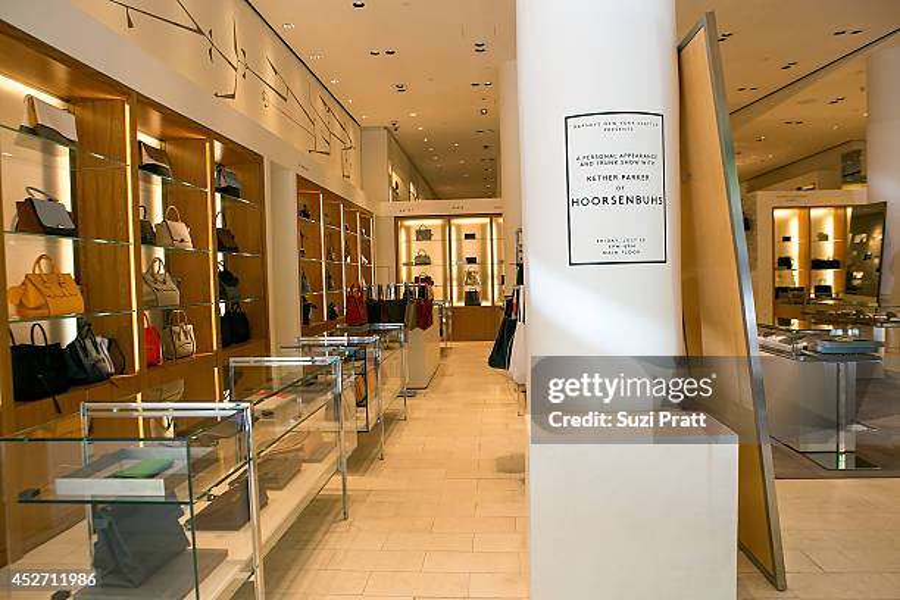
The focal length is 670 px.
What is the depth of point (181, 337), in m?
5.23
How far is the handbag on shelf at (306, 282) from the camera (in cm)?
828.9
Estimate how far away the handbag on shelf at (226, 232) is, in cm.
616.0
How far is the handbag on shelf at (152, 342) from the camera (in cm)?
474.6
